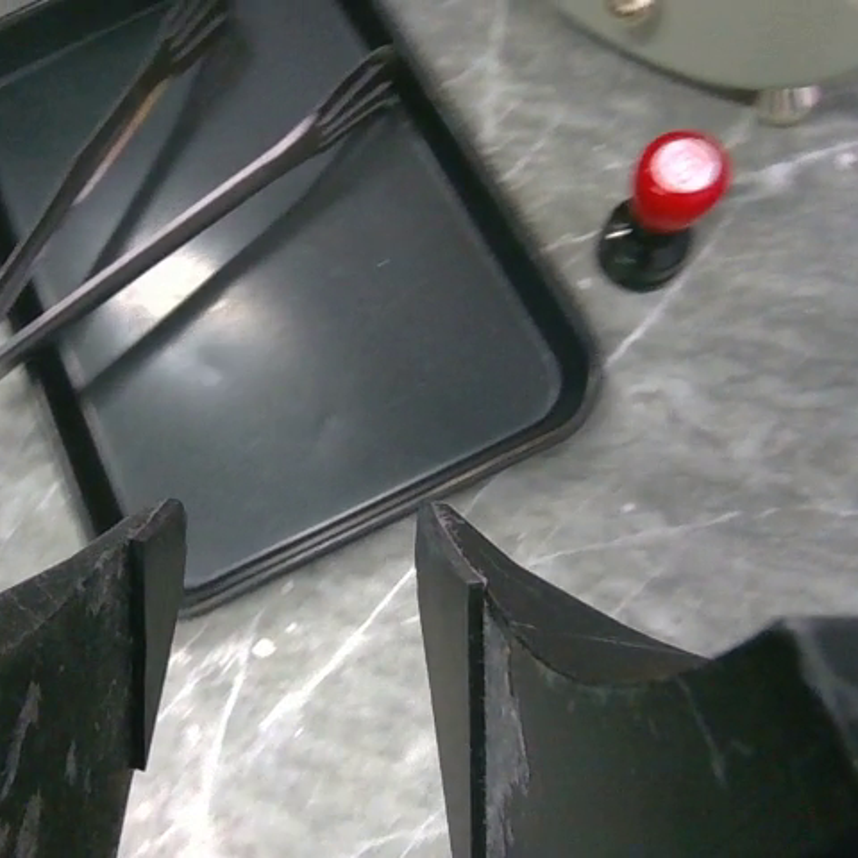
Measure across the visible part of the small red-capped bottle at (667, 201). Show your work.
True size ≈ 7.7 cm
Opposite edges: (621, 284), (705, 134)
Size in pixels = √((705 − 621)² + (284 − 134)²) = 172 px
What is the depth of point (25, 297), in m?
0.390
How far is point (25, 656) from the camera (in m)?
0.075
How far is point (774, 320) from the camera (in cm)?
35.4
